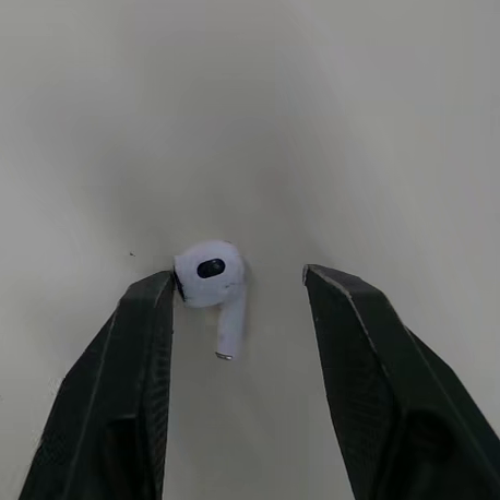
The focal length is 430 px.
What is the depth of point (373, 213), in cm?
10.9
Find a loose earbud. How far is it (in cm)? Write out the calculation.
Location: (207, 274)
Opposite edges: (185, 302), (245, 299)
Apparent span = sqrt((245 - 185)^2 + (302 - 299)^2) = 60 px
Physical span: about 1.5 cm
Depth = focal length * physical span / apparent span = 430 * 1.5 / 60 = 10.8 cm
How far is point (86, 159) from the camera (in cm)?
9.4
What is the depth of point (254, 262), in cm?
10.4
